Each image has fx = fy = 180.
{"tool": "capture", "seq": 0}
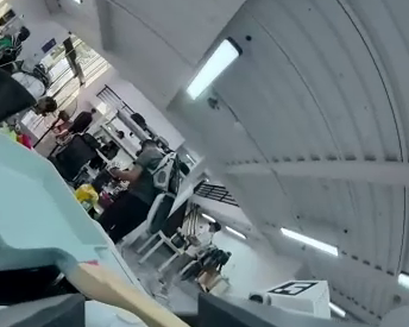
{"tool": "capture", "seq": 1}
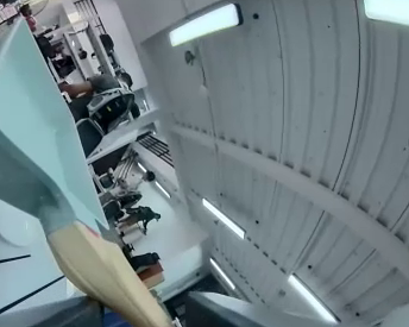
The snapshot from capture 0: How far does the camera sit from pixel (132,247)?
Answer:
Approximately 324 centimetres.
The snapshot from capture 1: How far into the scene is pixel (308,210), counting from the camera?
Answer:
It's about 226 centimetres away.
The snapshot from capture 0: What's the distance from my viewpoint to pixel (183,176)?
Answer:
Estimated at 365 centimetres.
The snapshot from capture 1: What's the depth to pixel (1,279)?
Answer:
I'd say 12 centimetres.
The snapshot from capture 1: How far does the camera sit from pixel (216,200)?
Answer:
421 centimetres or so.
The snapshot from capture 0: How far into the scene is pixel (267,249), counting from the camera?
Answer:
Estimated at 485 centimetres.
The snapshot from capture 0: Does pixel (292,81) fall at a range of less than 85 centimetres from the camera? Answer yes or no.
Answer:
no
